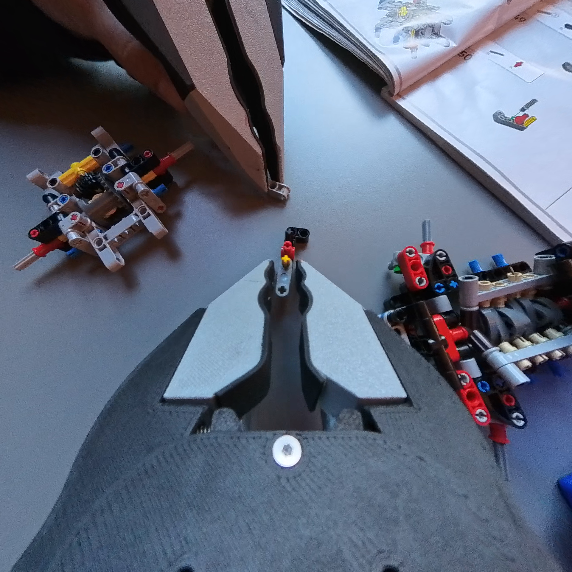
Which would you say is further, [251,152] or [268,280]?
[251,152]

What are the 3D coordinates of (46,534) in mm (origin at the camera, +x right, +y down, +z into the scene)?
(-42, 43, 42)

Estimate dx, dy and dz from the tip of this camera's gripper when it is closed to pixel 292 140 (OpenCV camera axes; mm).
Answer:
(5, -95, 26)

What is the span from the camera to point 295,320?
0.146 metres

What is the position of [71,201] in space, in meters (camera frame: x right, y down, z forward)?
(-0.130, -0.051, 0.145)

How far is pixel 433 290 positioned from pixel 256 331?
0.094 m

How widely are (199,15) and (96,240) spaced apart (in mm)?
128

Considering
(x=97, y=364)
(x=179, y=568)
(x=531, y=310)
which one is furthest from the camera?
(x=97, y=364)

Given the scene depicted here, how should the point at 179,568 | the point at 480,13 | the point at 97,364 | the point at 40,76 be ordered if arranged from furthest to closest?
the point at 40,76 → the point at 480,13 → the point at 97,364 → the point at 179,568

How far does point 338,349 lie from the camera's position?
78mm

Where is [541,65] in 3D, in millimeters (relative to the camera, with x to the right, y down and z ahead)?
(191, -164, 179)

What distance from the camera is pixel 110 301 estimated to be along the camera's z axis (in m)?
0.154

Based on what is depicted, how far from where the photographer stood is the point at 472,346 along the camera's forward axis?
0.381 feet

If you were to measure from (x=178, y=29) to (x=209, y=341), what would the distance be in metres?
0.138

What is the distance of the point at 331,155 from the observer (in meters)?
0.175

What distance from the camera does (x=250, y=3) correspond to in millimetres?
123

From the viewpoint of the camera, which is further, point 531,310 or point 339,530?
point 531,310

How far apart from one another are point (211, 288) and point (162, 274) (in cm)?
3.4

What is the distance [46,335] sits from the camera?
0.150 meters

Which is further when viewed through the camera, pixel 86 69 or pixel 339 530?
pixel 86 69

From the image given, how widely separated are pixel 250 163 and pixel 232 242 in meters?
0.050

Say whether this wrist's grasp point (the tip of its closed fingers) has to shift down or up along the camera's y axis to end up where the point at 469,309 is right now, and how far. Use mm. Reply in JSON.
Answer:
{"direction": "down", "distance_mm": 25}

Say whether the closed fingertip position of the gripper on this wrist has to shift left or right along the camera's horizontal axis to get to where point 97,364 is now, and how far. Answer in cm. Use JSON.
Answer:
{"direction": "left", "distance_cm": 11.3}

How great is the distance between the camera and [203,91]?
11.9 centimetres

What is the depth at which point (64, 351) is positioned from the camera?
147 millimetres

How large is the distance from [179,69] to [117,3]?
2.8 cm

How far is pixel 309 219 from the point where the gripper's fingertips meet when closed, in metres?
0.037
